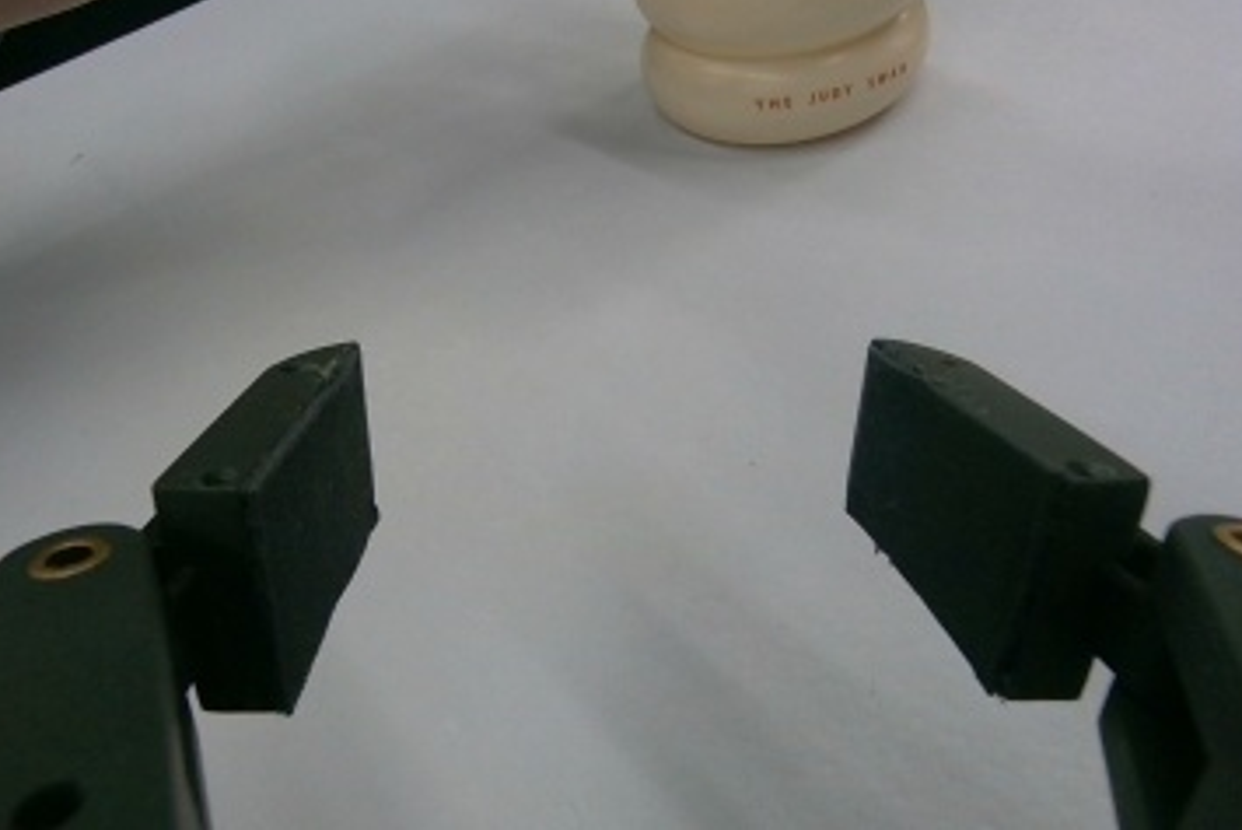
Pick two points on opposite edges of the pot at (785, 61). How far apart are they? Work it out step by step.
Actual span ~ 9.3 cm
Opposite edges: (645, 68), (918, 68)
Span in the image = 918 - 645 = 273 px
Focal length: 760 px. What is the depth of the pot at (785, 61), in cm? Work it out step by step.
Distance = focal length * actual span / span in the image = 760 * 9.3 / 273 = 25.9 cm
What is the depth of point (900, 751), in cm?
13.6
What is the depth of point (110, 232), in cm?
32.7
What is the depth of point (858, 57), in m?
0.246
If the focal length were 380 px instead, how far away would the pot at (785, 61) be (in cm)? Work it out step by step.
Distance = focal length * actual span / span in the image = 380 * 9.3 / 273 = 12.9 cm
